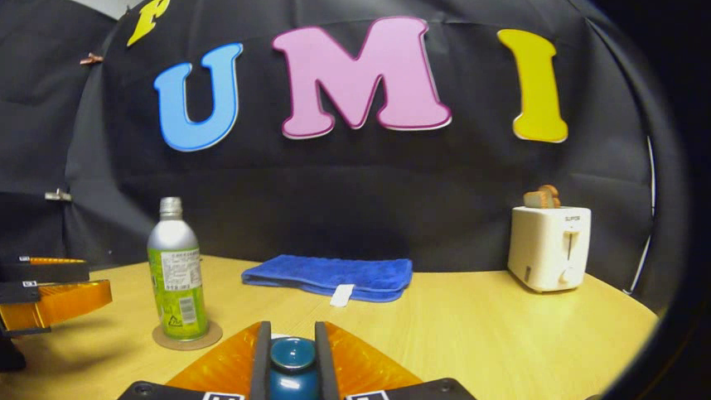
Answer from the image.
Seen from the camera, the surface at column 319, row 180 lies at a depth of 23.0 in.
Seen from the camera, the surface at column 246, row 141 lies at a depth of 23.4 in.
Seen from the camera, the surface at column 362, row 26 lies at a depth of 19.1 in.
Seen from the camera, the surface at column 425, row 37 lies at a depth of 18.1 in.
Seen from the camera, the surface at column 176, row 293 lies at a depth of 8.6 in.
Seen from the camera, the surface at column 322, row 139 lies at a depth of 22.2 in.
